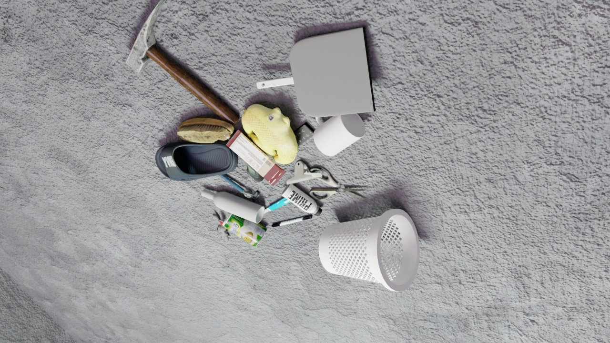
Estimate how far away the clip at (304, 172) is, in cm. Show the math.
Edges: (286, 182), (322, 174)
Physical span: about 9.5 cm
Apparent span = sqrt((322 - 286)^2 + (182 - 174)^2) = 37 px
Focal length: about 440 px
Distance from the camera = focal length * physical span / apparent span = 440 * 9.5 / 37 = 113.0 cm
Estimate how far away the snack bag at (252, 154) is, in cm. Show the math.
Edges: (231, 137), (279, 179)
Physical span: about 16.0 cm
Apparent span = sqrt((279 - 231)^2 + (179 - 137)^2) = 64 px
Distance from the camera = focal length * physical span / apparent span = 440 * 16.0 / 64 = 110.0 cm
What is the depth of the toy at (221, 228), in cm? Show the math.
Edges: (214, 212), (227, 241)
Physical span: about 10.0 cm
Apparent span = sqrt((227 - 214)^2 + (241 - 212)^2) = 32 px
Distance from the camera = focal length * physical span / apparent span = 440 * 10.0 / 32 = 137.5 cm
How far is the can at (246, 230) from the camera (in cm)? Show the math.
Edges: (223, 220), (260, 240)
Physical span: about 12.8 cm
Apparent span = sqrt((260 - 223)^2 + (240 - 220)^2) = 42 px
Distance from the camera = focal length * physical span / apparent span = 440 * 12.8 / 42 = 134.1 cm
